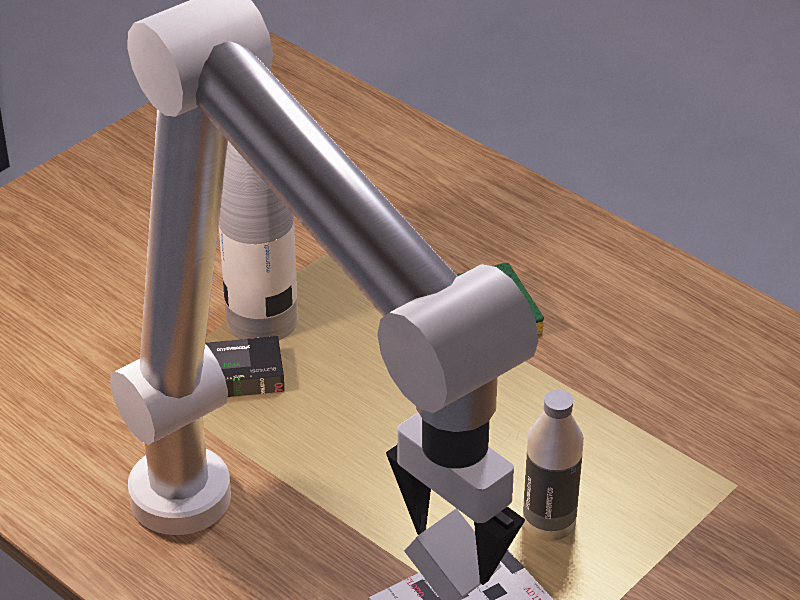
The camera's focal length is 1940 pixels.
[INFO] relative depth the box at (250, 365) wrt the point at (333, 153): 0.71 meters.
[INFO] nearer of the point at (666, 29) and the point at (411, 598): The point at (411, 598).
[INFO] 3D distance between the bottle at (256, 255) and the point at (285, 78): 0.58 meters.
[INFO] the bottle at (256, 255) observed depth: 2.24 meters.
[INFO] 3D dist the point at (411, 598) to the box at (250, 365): 0.40 meters.
